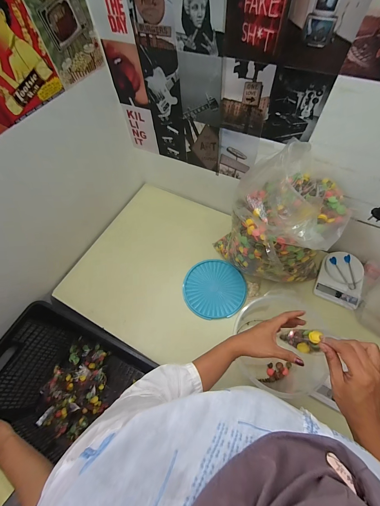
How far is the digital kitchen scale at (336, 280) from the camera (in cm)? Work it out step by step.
Edge pixels: (350, 254), (334, 303)
Physical span ≈ 16.7 cm
Span in the image = sqrt((350 - 334)^2 + (303 - 254)^2) = 52 px
Focal length ≈ 220 px
Depth = focal length * physical span / span in the image = 220 * 16.7 / 52 = 70.7 cm
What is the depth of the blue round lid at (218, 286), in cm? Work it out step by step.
Edge pixels: (182, 289), (246, 289)
Physical span ≈ 22.0 cm
Span in the image = 246 - 182 = 64 px
Depth = focal length * physical span / span in the image = 220 * 22.0 / 64 = 75.6 cm
